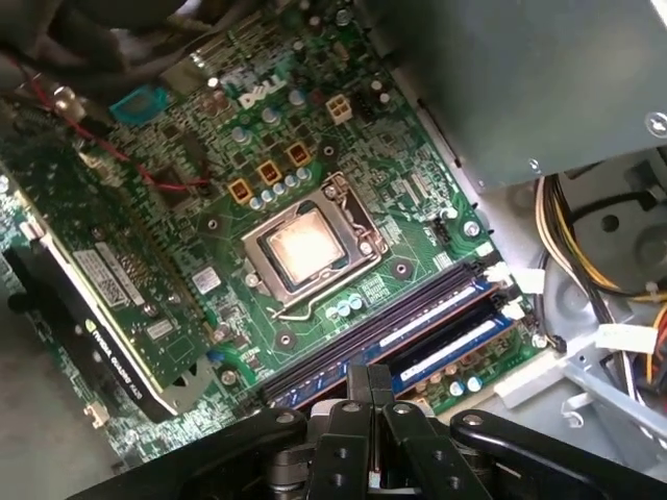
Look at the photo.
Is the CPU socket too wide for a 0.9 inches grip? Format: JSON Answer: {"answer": true}
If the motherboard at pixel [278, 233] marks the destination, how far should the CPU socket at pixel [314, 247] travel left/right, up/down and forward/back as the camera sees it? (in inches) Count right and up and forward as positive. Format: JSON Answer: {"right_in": -0.7, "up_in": 0.3, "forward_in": 0.0}
